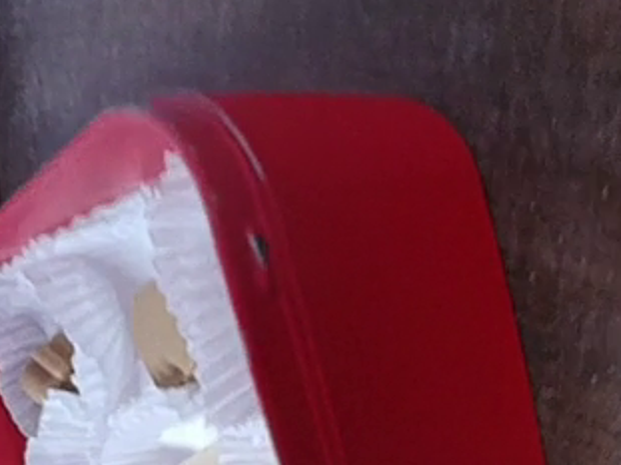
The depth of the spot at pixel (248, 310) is 7.8 cm.
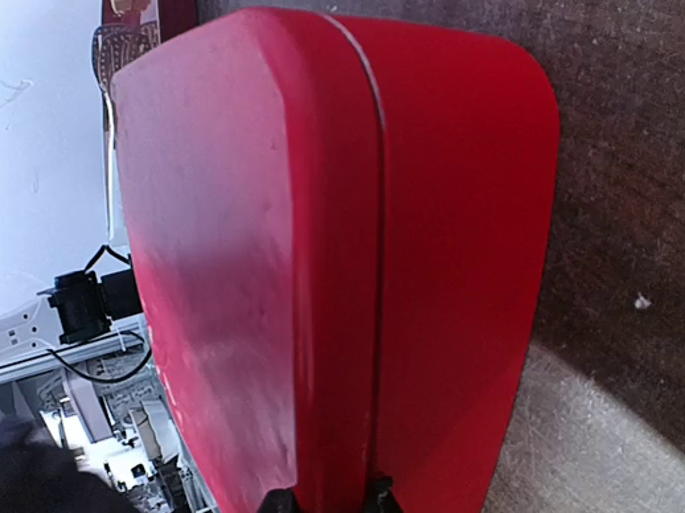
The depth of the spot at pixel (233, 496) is 12.9 cm.
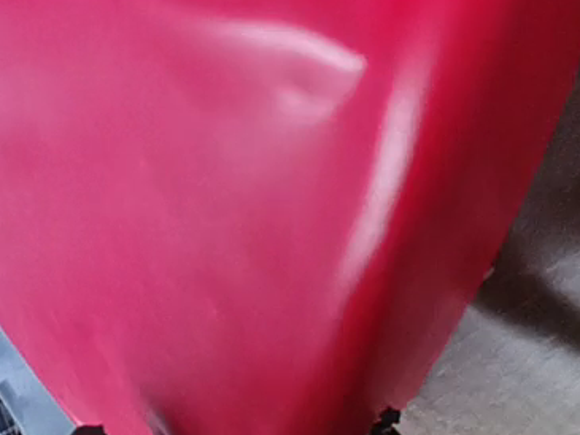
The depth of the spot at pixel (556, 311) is 10.0 cm.
